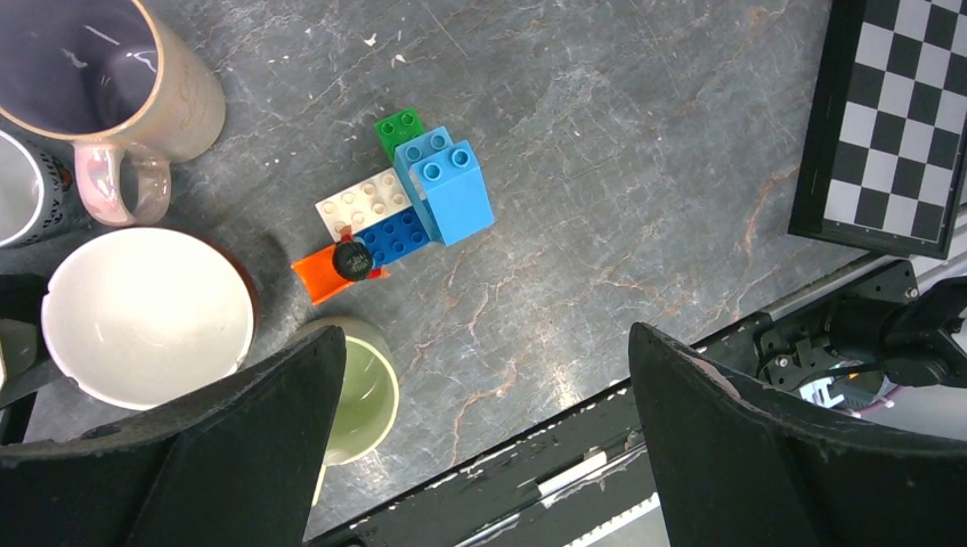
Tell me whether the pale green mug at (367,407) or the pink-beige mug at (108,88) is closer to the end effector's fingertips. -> It's the pale green mug that's closer.
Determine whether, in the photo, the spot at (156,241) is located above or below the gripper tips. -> The spot at (156,241) appears above the gripper tips in the photo.
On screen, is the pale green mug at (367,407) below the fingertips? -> Yes.
